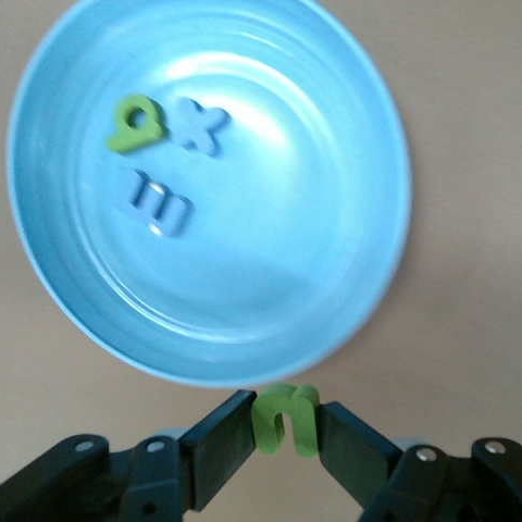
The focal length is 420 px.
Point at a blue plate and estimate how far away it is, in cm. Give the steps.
Pixel: (220, 250)
Edges: (11, 193), (409, 193)
Apparent size = 409 - 11 = 398 px
Physical size ≈ 19.7 cm
Distance from the camera = focal length × physical size / apparent size = 420 × 19.7 / 398 = 20.8 cm
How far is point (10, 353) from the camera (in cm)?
26.7
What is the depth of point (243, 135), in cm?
21.3
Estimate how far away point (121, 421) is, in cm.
26.6
